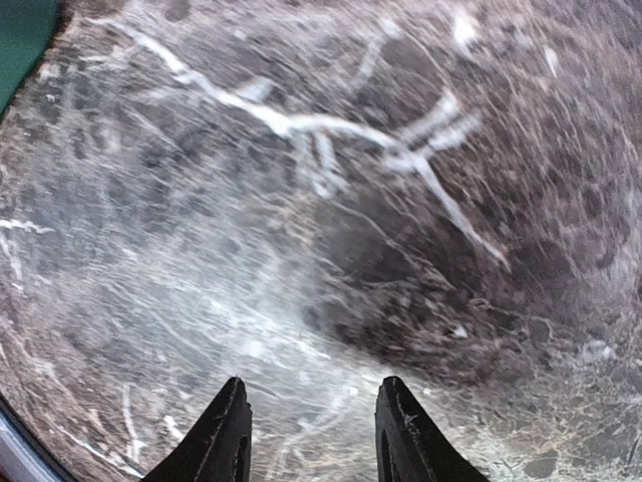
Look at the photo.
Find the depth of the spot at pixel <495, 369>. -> roughly 10.3 centimeters
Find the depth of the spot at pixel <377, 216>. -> roughly 10.7 centimeters
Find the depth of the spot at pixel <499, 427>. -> roughly 10.4 centimeters
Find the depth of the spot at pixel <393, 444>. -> roughly 8.2 centimeters
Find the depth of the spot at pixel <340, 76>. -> roughly 10.4 centimeters
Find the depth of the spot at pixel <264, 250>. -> roughly 12.1 centimeters
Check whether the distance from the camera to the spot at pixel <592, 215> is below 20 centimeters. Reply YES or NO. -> YES
